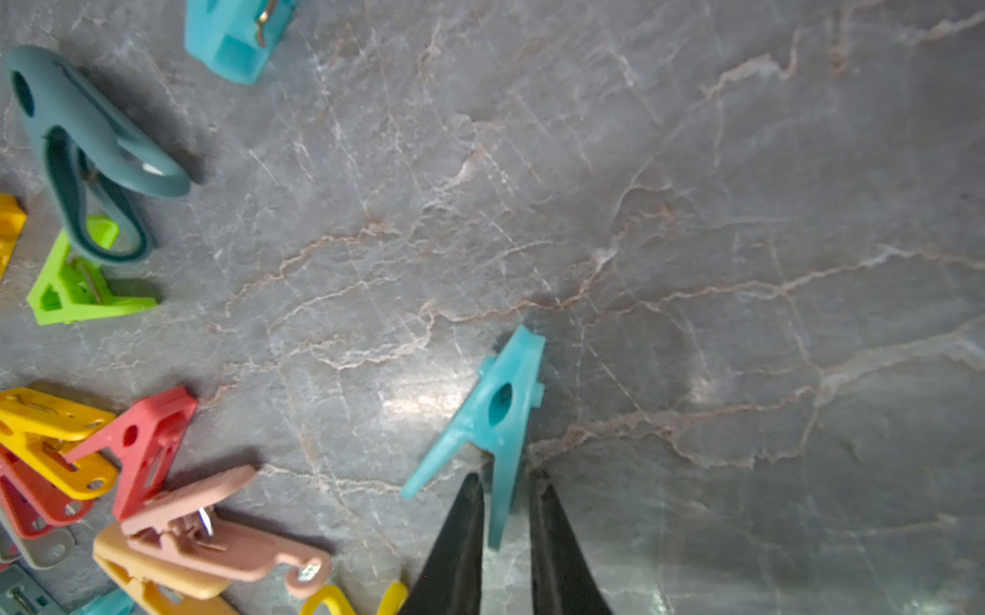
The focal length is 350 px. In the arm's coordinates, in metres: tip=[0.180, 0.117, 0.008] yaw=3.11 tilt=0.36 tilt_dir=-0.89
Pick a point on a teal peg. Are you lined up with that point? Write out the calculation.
Teal peg: pixel (498, 404)
Going straight down, the gripper lands at: (501, 495)
Offset right in the image: about 0.000 m
Offset up in the image: about 0.026 m
Image right, in the arm's axes = (cos(yaw), sin(yaw)) = (cos(3.11), sin(3.11)) = (-1.000, 0.032)
Image up, in the arm's axes = (-sin(yaw), cos(yaw)) = (-0.032, -1.000)
Move = offset right * image right + offset up * image up = 0.000 * (-1.000, 0.032) + 0.026 * (-0.032, -1.000) = (-0.001, -0.026) m
New position = tip + move = (0.180, 0.117) + (-0.001, -0.026) = (0.179, 0.091) m
Length of the move = sqrt((-0.001)^2 + (-0.026)^2) = 0.026 m
Lined up (within 0.02 m)? 0.026 >= 0.02, so no
